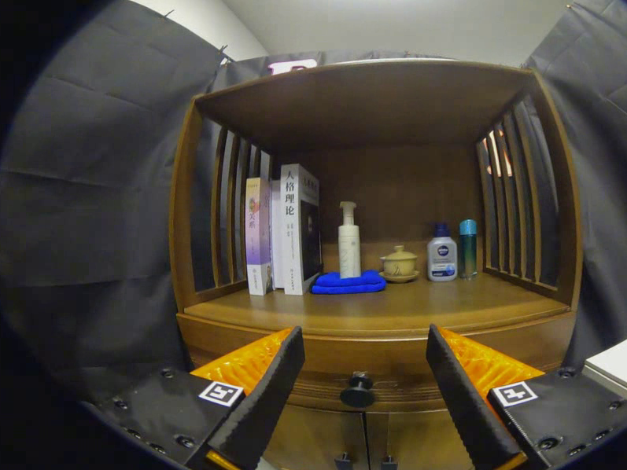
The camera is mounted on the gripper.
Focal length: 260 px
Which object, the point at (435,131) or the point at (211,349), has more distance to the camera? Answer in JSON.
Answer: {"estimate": "point at (435,131)"}
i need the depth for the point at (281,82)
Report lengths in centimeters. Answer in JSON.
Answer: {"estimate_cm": 32.8}
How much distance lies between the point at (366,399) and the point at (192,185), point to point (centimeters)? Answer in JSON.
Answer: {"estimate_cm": 41.4}
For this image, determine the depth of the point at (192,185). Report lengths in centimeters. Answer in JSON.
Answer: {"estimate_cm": 37.8}
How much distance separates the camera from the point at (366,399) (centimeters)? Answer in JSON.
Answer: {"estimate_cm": 22.4}
